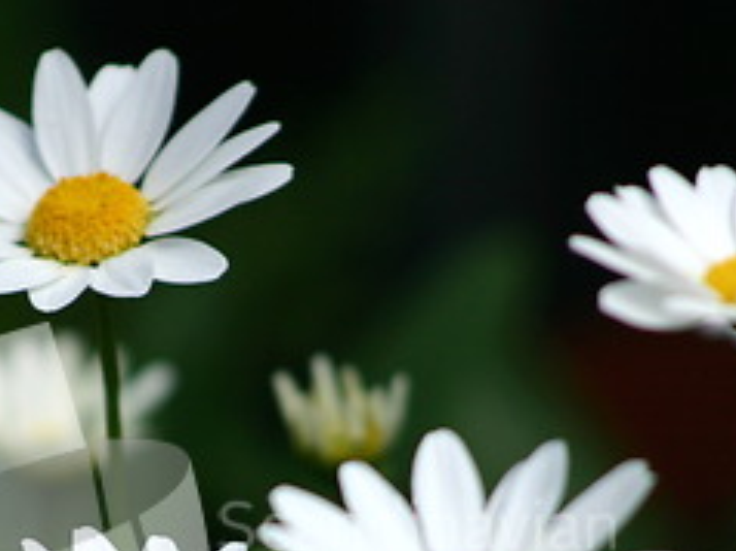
width of the daisy bud near <341, 413>, in centimeters?
Answer: Approximately 1.8 centimetres.
The yellow disc floret near <88, 221> — real length, in centimeters?
Answer: Approximately 1.5 centimetres.
Between the daisy bud near <341, 413> and the white daisy flower near <78, 187>, which is nearer the lens?
Answer: The white daisy flower.
